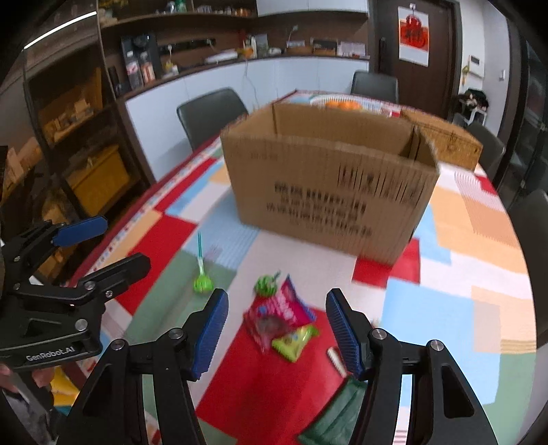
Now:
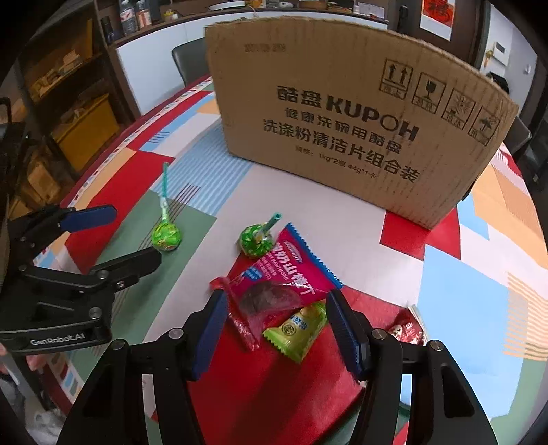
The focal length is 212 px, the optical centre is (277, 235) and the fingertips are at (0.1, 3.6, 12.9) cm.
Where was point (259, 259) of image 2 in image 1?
[270, 298]
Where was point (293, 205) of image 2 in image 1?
[290, 260]
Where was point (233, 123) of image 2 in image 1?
[244, 203]
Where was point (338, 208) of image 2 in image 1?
[321, 259]
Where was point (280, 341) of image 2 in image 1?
[282, 347]
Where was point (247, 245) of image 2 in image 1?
[261, 288]
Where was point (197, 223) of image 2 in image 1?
[224, 275]
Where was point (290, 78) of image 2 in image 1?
[282, 177]
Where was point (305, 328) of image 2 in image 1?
[297, 339]
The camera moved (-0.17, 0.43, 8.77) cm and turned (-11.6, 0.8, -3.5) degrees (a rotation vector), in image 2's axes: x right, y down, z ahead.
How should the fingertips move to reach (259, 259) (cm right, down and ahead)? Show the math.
In image 1: (270, 298)
Lens distortion: small
With the camera's turn undone = (270, 298) rotated by (11.6, -0.8, 3.5) degrees = (265, 253)
Disparity in x = 265 − 259 = 6 px, too small to triangulate
Depth ≈ 13.1 cm
Right of the camera = (x − centre x) × depth / focal length = (259 − 277) × 13.1 / 212 = -1.1 cm
Down from the camera = (y − centre y) × depth / focal length = (259 − 235) × 13.1 / 212 = 1.5 cm
From the fingertips = (right, down, depth) − fingertips = (-1.1, 1.5, 13.1) − (0.1, 3.6, 12.9) = (-1.2, -2.1, 0.2) cm
Would the fingertips close on that exact spot? no
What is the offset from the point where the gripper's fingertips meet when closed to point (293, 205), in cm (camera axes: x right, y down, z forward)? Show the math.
In image 1: (290, 260)
Lens distortion: small
With the camera's turn undone = (290, 260) rotated by (11.6, -0.8, 3.5) degrees = (287, 218)
Disparity in y = 218 − 205 = 13 px
Pixels from centre = 218 − 235 = -17 px
Depth = (focal length × move down − pixels from centre × move ahead) / disparity = (212 × 0.43 − (-17) × 8.77) / 13 = (91.16 − (-149.09)) / 13 = 240.25 / 13 = 18.5 cm
Right of the camera = (x − centre x) × depth / focal length = (293 − 277) × 18.5 / 212 = 1.4 cm
Down from the camera = (y − centre y) × depth / focal length = (205 − 235) × 18.5 / 212 = -2.6 cm
From the fingertips = (right, down, depth) − fingertips = (1.4, -2.6, 18.5) − (0.1, 3.6, 12.9) = (1.3, -6.2, 5.6) cm
Would the fingertips close on that exact spot? no
